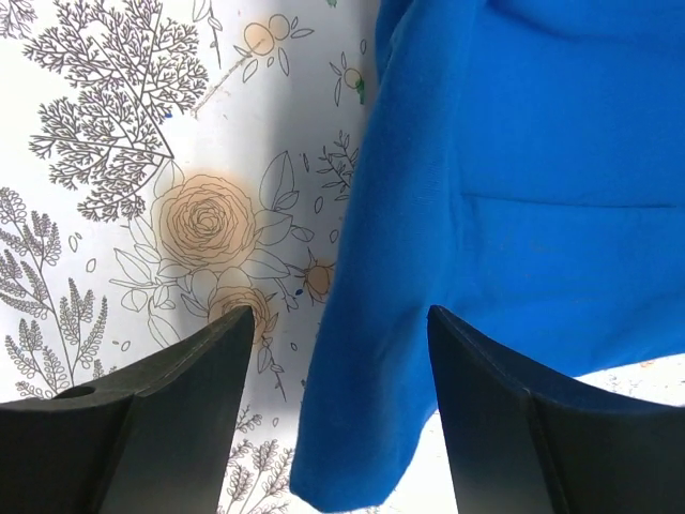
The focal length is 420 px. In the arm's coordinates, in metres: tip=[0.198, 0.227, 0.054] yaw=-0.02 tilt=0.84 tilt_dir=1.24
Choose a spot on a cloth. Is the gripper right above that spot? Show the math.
Cloth: at (517, 202)
Going straight down, the gripper lands at: (338, 315)
Gap right in the image ≈ 0.105 m
Gap up in the image ≈ 0.043 m
Image right, in the arm's axes = (cos(yaw), sin(yaw)) = (cos(-0.02), sin(-0.02)) = (1.000, -0.020)
Image up, in the arm's axes = (-sin(yaw), cos(yaw)) = (0.020, 1.000)
Move = gap right · image right + gap up · image up = 0.105 · (1.000, -0.020) + 0.043 · (0.020, 1.000) = (0.106, 0.041) m
Target = tip + move = (0.198, 0.227) + (0.106, 0.041) = (0.304, 0.268) m
Distance to move = √(0.106² + 0.041²) = 0.114 m
Lined up (within 0.02 m)? 0.114 ≥ 0.02, so no
